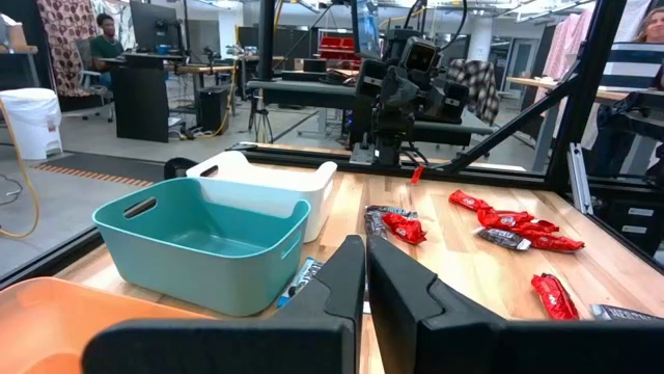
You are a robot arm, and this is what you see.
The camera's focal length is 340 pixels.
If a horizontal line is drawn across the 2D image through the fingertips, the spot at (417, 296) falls below it.
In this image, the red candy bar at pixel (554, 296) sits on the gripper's right.
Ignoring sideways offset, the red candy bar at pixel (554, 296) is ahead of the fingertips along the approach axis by 19.7 cm.
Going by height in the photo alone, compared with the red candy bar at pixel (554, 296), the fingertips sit higher.
